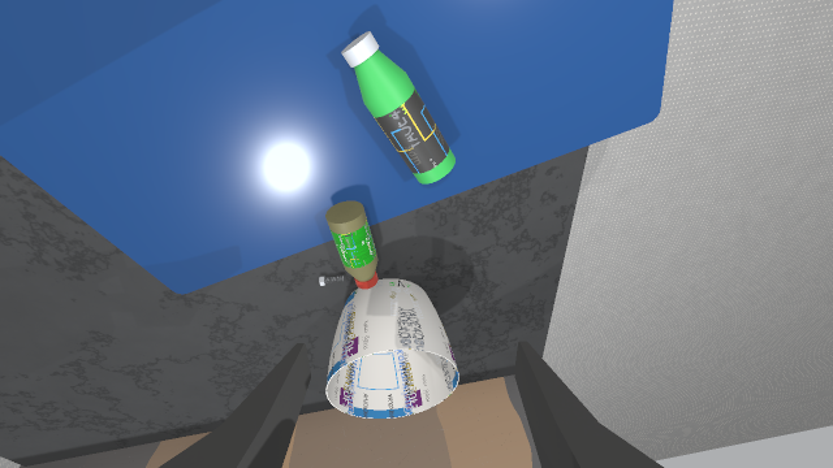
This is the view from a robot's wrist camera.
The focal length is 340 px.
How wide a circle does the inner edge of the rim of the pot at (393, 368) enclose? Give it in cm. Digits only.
16.8
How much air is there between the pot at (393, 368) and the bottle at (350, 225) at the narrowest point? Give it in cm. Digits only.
1.6
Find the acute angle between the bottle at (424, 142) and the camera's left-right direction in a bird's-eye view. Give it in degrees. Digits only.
59
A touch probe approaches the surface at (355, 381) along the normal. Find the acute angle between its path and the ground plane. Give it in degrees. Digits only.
6
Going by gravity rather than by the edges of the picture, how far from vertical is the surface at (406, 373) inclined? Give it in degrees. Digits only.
7
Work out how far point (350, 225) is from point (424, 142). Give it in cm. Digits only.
12.4
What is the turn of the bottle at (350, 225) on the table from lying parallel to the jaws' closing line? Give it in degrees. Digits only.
83
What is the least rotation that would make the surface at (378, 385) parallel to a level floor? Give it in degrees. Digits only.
84
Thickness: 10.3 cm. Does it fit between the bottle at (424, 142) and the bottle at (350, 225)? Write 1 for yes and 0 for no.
0
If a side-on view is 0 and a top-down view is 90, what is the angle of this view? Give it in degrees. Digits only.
51
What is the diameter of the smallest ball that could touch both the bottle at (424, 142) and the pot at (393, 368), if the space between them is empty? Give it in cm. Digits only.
16.9
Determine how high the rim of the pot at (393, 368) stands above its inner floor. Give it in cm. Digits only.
12.2
